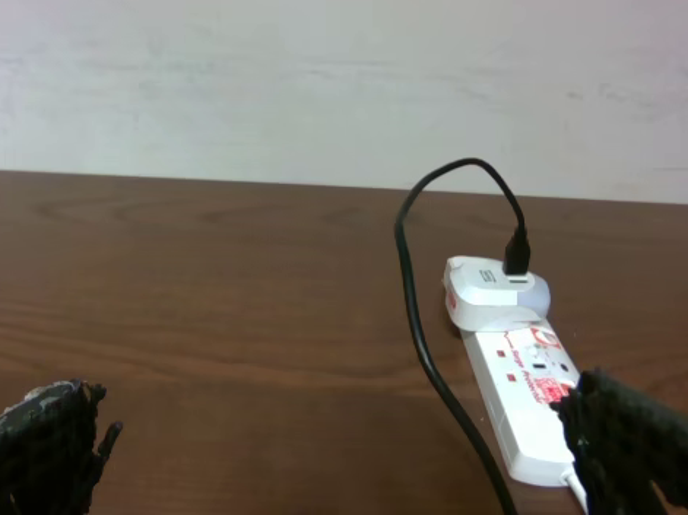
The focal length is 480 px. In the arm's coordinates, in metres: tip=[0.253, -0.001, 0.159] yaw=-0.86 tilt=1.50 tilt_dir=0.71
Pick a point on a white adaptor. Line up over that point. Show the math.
White adaptor: at (495, 302)
Where the gripper would land: below the picture
Error right in the picture: about 0.123 m
Error up in the picture: about 0.207 m
Picture right, in the arm's axes = (cos(yaw), sin(yaw)) = (cos(-0.86), sin(-0.86)) = (0.652, -0.758)
Picture up, in the arm's axes = (-sin(yaw), cos(yaw)) = (0.758, 0.652)
Move = error right * picture right + error up * picture up = 0.123 * (0.652, -0.758) + 0.207 * (0.758, 0.652) = (0.237, 0.042) m
Target = tip + move = (0.253, -0.001) + (0.237, 0.042) = (0.490, 0.041) m
Length of the move = sqrt(0.237^2 + 0.042^2) = 0.241 m
Lined up before the move (within 0.02 m)? 0.241 >= 0.02, so no
